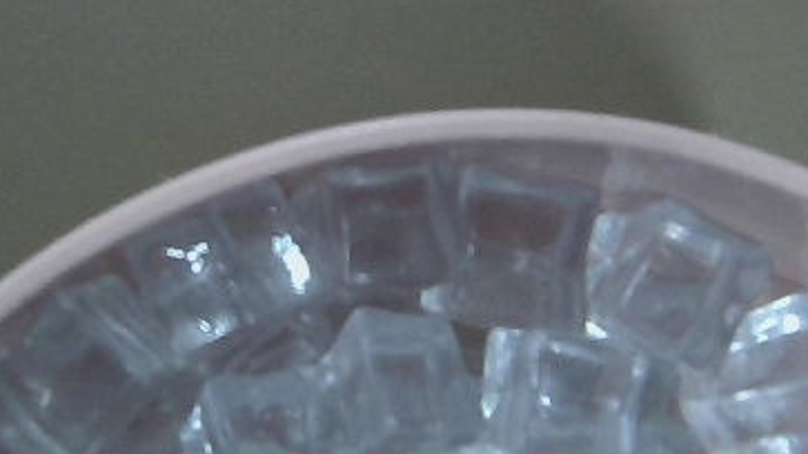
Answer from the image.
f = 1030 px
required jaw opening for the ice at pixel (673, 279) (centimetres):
3
